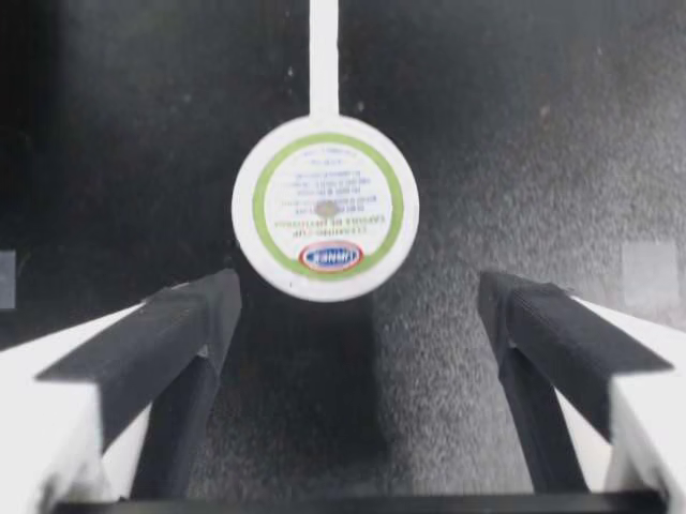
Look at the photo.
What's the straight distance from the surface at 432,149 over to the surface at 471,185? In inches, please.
0.7 inches
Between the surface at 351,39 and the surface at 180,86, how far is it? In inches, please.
2.3 inches
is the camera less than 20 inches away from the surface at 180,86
yes
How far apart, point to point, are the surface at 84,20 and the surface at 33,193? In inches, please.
2.4 inches
